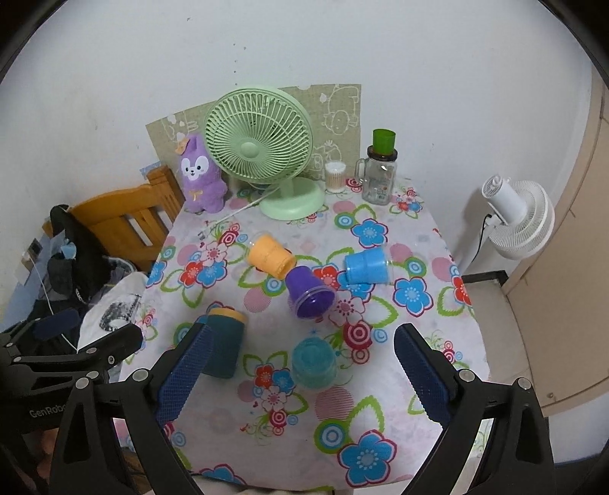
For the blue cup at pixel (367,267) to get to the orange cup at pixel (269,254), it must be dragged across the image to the left.
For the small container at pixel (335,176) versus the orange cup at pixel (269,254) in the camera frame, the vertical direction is up.
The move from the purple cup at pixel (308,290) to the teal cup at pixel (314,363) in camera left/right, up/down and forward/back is 0.2 in to the right, 3.3 in down and 2.9 in back.
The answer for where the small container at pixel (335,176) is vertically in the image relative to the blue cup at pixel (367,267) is up.
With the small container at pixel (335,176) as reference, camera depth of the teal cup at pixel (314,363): closer.
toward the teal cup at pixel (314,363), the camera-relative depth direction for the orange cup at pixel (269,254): closer
